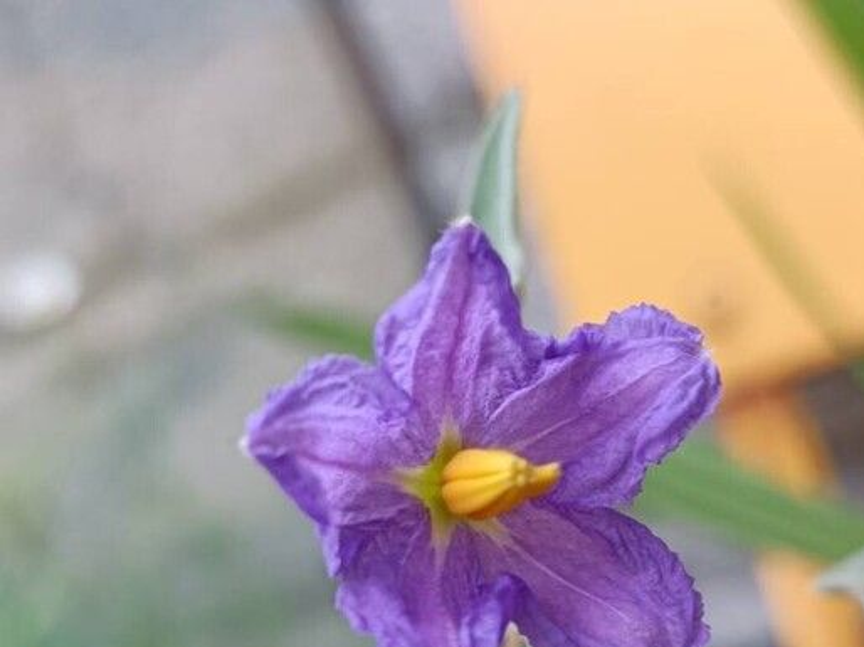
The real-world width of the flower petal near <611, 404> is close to 0.008 metres.
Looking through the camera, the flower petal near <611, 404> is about 0.129 metres away.
